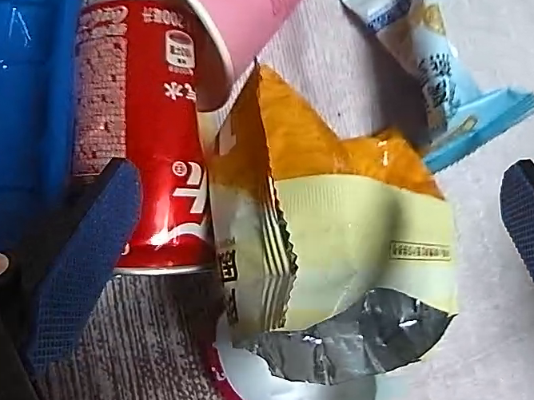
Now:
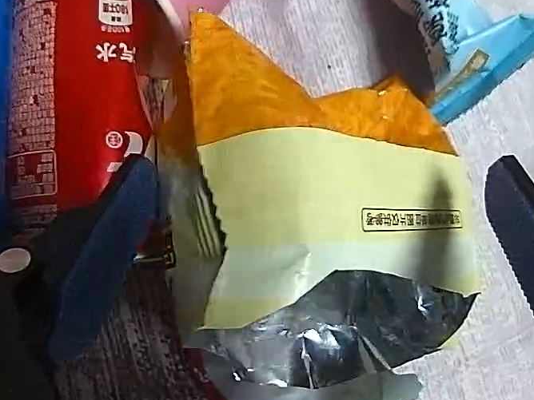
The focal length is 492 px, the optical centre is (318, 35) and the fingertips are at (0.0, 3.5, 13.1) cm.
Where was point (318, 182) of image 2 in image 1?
[363, 219]
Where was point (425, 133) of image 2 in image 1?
[419, 180]
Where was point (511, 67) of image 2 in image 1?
[494, 131]
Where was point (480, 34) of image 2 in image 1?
[474, 102]
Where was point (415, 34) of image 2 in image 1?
[418, 95]
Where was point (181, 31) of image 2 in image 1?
[231, 77]
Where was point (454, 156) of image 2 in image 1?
[443, 201]
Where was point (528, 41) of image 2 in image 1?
[510, 111]
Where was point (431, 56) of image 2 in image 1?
[430, 115]
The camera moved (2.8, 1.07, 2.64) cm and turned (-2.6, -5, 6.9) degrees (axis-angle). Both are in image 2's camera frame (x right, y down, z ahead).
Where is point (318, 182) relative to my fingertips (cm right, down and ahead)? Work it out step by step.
Same point in image 1: (363, 219)
Lens distortion: small
Corrected for the turn = (363, 219) rotated by (2.6, 5, -6.9) degrees = (426, 187)
Parallax in x = 426 - 318 = 108 px
Pixels from centre = 426 - 318 = 108 px
Depth = (focal length * move right - pixels from centre * move ahead) / parallax = (492 * 2.8 - 108 * 2.64) / 108 = (1377.6 - 285.12) / 108 = 1092.48 / 108 = 10.1 cm
Right of the camera ≈ 0.0 cm
Down from the camera ≈ 3.2 cm
From the fingertips = (right, down, depth) - fingertips = (0.0, 3.2, 10.1) - (0.0, 3.5, 13.1) = (0.0, -0.3, -3.0) cm
If I closed now, would that point be between the fingertips? maybe
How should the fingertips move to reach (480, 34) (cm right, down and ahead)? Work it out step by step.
Same point in image 1: (474, 102)
Lens distortion: small
Corrected for the turn = (474, 102) rotated by (2.6, 5, -6.9) degrees = (528, 59)
Parallax in x = 528 - 480 = 48 px
Pixels from centre = 528 - 318 = 210 px
Depth = (focal length * move right - pixels from centre * move ahead) / parallax = (492 * 2.8 - 210 * 2.64) / 48 = (1377.6 - 554.4) / 48 = 823.2 / 48 = 17.2 cm
Right of the camera ≈ 5.9 cm
Down from the camera ≈ 0.0 cm
From the fingertips = (right, down, depth) - fingertips = (5.9, 0.0, 17.2) - (0.0, 3.5, 13.1) = (5.9, -3.5, 4.1) cm
If I closed now, would that point be between the fingertips? no
